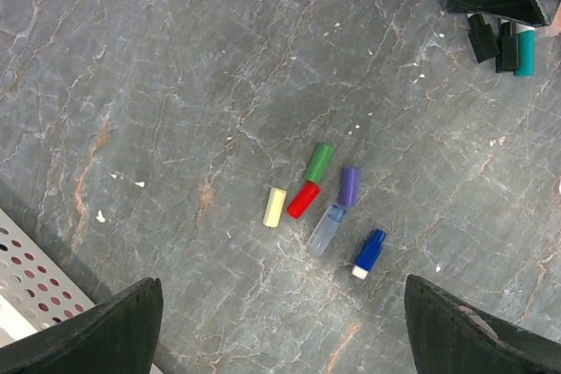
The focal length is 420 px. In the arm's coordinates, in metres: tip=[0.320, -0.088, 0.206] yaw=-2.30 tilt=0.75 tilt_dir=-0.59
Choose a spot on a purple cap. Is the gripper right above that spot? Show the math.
Purple cap: at (350, 187)
Going straight down, the gripper lands at: (313, 220)
Gap right in the image ≈ 0.030 m
Gap up in the image ≈ 0.027 m
Image right, in the arm's axes = (cos(yaw), sin(yaw)) = (cos(-2.30), sin(-2.30)) = (-0.666, -0.746)
Image up, in the arm's axes = (-sin(yaw), cos(yaw)) = (0.746, -0.666)
Move = gap right × image right + gap up × image up = 0.030 × (-0.666, -0.746) + 0.027 × (0.746, -0.666) = (0.000, -0.040) m
New position = tip + move = (0.320, -0.088) + (0.000, -0.040) = (0.320, -0.128) m
Distance to move = √(0.000² + (-0.040)²) = 0.040 m
Lined up (within 0.02 m)? 0.040 ≥ 0.02, so no
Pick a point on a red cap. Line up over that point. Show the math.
Red cap: at (309, 191)
Going straight down, the gripper lands at: (313, 220)
Gap right in the image ≈ -0.002 m
Gap up in the image ≈ 0.023 m
Image right, in the arm's axes = (cos(yaw), sin(yaw)) = (cos(-2.30), sin(-2.30)) = (-0.666, -0.746)
Image up, in the arm's axes = (-sin(yaw), cos(yaw)) = (0.746, -0.666)
Move = gap right × image right + gap up × image up = -0.002 × (-0.666, -0.746) + 0.023 × (0.746, -0.666) = (0.018, -0.014) m
New position = tip + move = (0.320, -0.088) + (0.018, -0.014) = (0.338, -0.102) m
Distance to move = √(0.018² + (-0.014)²) = 0.023 m
Already lined up (within 0.02 m)? 0.023 ≥ 0.02, so no
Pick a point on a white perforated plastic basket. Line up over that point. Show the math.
White perforated plastic basket: at (21, 278)
Going straight down, the gripper lands at: (313, 220)
Gap right in the image ≈ -0.222 m
Gap up in the image ≈ -0.040 m
Image right, in the arm's axes = (cos(yaw), sin(yaw)) = (cos(-2.30), sin(-2.30)) = (-0.666, -0.746)
Image up, in the arm's axes = (-sin(yaw), cos(yaw)) = (0.746, -0.666)
Move = gap right × image right + gap up × image up = -0.222 × (-0.666, -0.746) + (-0.040) × (0.746, -0.666) = (0.118, 0.192) m
New position = tip + move = (0.320, -0.088) + (0.118, 0.192) = (0.438, 0.104) m
Distance to move = √(0.118² + 0.192²) = 0.225 m
Already lined up (within 0.02 m)? 0.225 ≥ 0.02, so no
